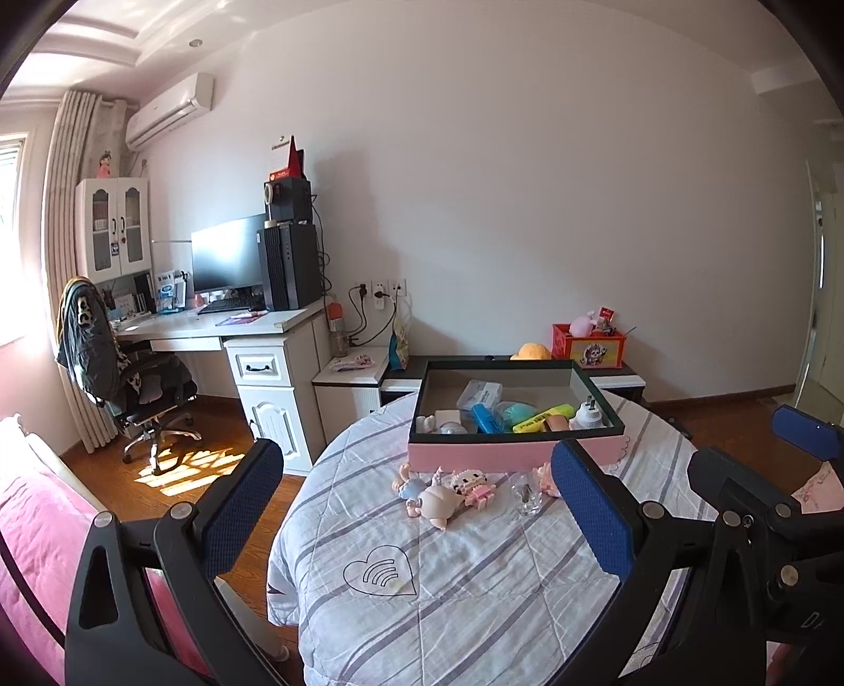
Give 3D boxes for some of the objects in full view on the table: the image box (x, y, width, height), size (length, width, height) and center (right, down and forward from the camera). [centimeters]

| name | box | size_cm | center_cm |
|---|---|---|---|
| small doll toy | [451, 470, 45, 40] | [4.3, 4.0, 2.2] | [5.7, 16.4, 32.9] |

